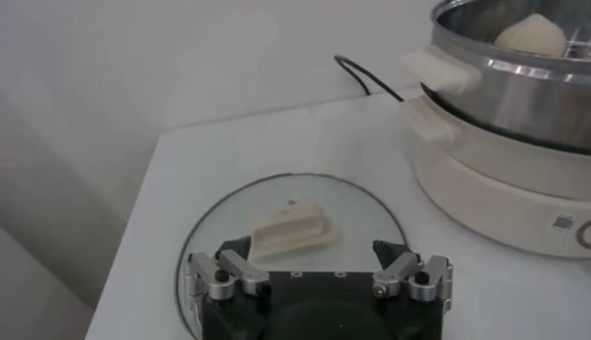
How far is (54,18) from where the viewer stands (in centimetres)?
48.7

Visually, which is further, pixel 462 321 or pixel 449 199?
pixel 449 199

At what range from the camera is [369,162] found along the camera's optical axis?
49.8 cm

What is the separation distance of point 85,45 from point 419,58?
0.54m

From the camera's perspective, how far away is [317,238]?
0.35 meters

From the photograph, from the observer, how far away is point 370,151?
520 mm

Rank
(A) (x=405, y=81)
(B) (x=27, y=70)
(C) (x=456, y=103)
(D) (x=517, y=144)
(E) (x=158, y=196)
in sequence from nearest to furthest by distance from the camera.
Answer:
1. (D) (x=517, y=144)
2. (C) (x=456, y=103)
3. (E) (x=158, y=196)
4. (B) (x=27, y=70)
5. (A) (x=405, y=81)

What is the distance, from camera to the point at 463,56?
289 mm

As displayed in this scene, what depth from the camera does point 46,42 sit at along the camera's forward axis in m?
0.50

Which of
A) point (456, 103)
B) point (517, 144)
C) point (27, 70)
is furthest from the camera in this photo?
point (27, 70)

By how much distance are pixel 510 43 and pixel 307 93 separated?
0.37 metres

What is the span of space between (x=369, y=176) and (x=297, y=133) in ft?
0.57

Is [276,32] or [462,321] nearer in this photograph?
[462,321]

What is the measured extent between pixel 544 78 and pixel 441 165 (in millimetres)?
144

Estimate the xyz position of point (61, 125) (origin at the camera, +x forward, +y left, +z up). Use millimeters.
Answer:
(586, 459, 90)

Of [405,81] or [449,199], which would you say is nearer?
[449,199]

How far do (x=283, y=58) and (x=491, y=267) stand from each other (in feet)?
1.58

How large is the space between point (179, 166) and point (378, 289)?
458mm

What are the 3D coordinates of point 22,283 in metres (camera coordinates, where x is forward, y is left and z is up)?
(0.580, 0.529, -0.215)

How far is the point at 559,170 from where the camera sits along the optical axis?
0.902 feet

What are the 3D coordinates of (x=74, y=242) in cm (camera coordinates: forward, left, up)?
(76.3, 56.5, -18.0)

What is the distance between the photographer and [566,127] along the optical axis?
0.829 ft

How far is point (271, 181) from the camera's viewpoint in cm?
47.1
